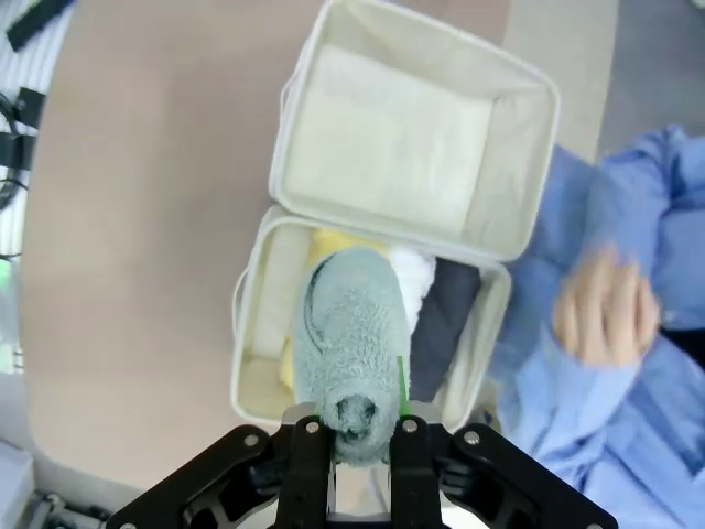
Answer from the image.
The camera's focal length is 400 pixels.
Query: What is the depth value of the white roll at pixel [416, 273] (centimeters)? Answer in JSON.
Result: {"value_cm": 45.5}
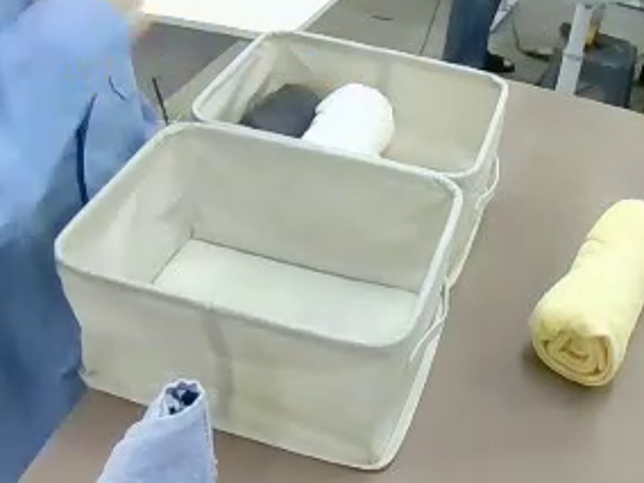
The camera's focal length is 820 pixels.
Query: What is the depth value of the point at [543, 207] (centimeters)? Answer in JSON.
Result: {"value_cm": 91.3}
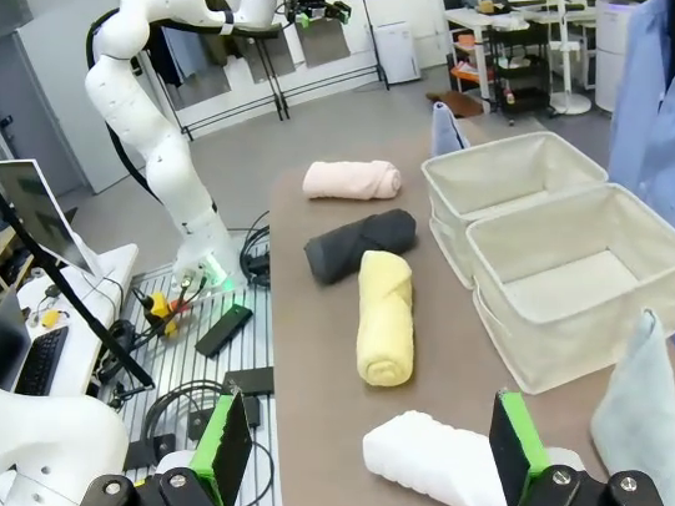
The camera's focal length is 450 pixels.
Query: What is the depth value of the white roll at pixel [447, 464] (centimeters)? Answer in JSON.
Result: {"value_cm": 43.7}
